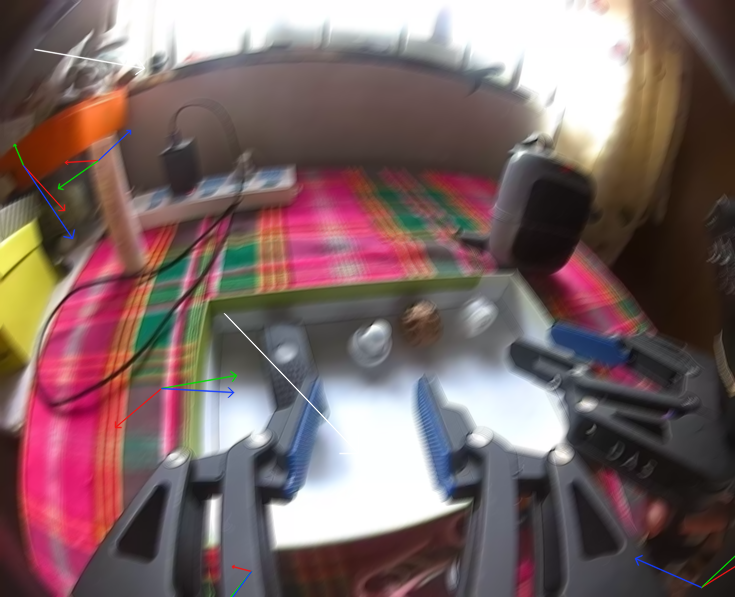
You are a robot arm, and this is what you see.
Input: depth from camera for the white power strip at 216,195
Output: ~11.3 inches
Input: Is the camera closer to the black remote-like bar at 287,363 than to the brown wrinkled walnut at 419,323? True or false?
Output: true
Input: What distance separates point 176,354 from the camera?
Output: ~6.7 inches
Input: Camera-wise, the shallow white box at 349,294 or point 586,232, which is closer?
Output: the shallow white box at 349,294
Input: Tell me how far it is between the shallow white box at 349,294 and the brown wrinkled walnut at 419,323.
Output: ~2.0 inches
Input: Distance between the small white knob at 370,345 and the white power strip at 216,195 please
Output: ~10.7 inches
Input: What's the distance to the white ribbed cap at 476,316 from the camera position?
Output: ~7.6 inches
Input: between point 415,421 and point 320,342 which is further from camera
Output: point 320,342
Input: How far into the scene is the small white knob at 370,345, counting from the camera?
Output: ~6.8 inches
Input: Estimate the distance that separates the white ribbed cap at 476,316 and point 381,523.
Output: ~5.9 inches
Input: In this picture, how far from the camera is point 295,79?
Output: ~13.7 inches
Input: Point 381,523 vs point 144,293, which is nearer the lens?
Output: point 381,523
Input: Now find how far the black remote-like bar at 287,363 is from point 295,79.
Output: ~18.6 inches
